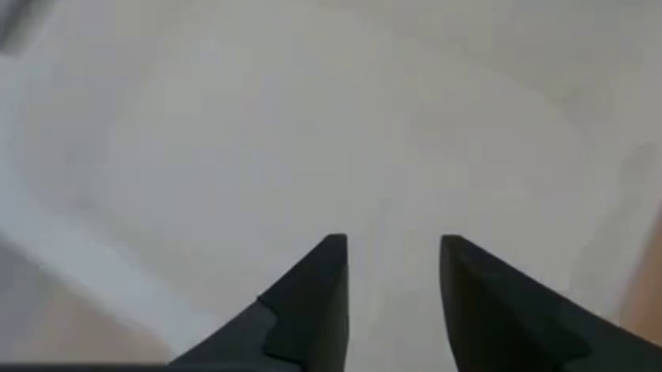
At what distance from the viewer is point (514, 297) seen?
7.5cm

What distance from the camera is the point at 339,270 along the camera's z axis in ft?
0.293

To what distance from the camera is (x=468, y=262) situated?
89mm

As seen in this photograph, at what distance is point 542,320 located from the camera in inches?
2.65

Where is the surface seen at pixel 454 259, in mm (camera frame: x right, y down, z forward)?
(23, 14, 94)

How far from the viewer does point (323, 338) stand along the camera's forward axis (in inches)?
2.90

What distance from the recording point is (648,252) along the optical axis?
1.150ft

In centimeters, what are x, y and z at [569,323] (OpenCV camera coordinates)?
(3.1, 1.8, 6.6)

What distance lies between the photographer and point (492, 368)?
0.077 meters

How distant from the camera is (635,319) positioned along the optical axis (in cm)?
34.1

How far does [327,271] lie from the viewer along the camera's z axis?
0.087 meters

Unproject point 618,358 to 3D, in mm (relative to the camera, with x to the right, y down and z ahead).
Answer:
(33, 20, 57)
